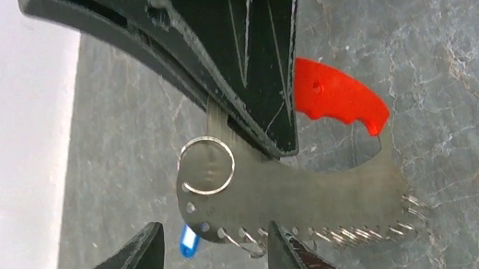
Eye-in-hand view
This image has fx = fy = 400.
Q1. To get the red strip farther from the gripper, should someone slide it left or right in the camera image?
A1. right

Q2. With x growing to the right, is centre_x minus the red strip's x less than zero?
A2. yes

